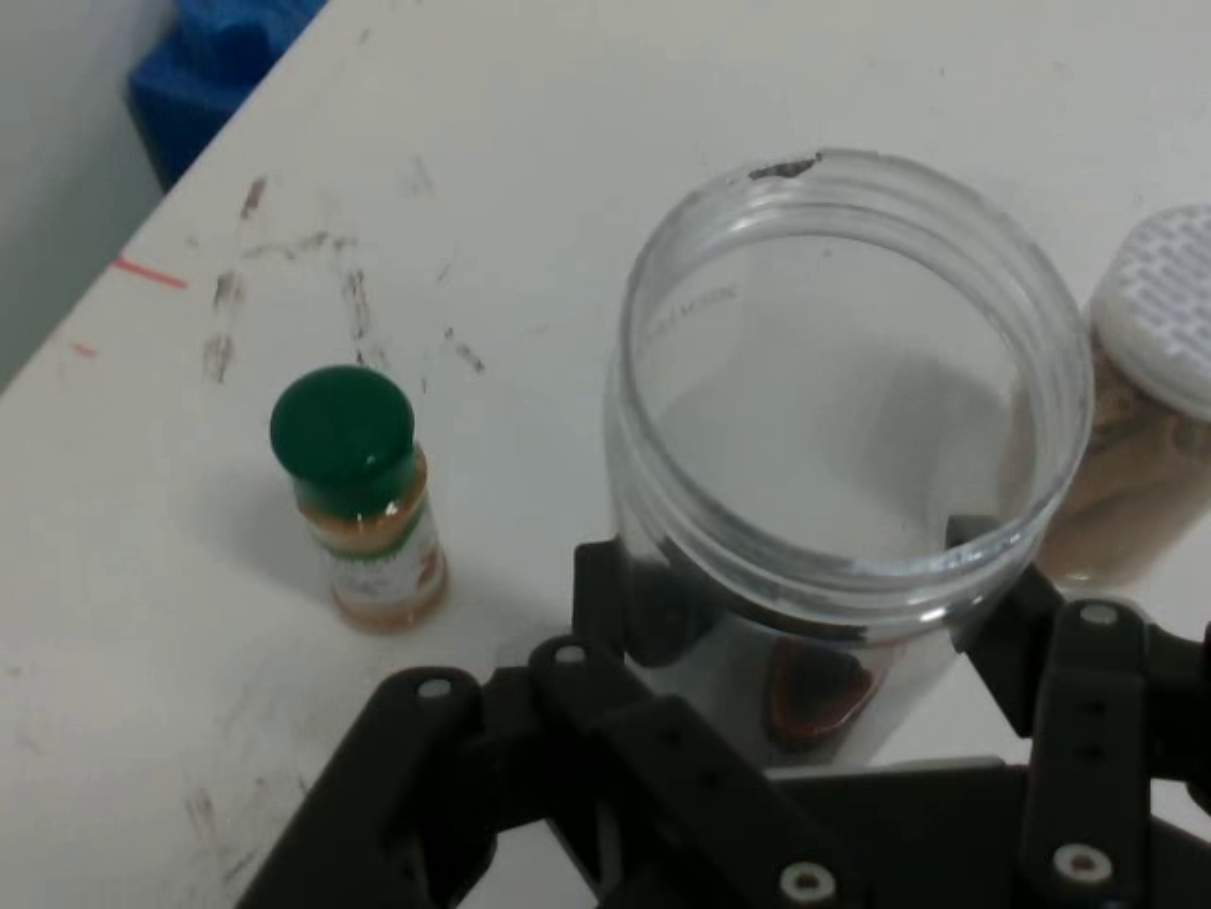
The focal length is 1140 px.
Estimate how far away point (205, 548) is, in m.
0.386
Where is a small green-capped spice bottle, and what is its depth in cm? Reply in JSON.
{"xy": [343, 425], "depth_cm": 29.5}
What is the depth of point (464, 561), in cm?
38.6
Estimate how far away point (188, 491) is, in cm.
39.7
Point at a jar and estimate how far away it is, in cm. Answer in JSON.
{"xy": [1141, 487], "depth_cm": 33.5}
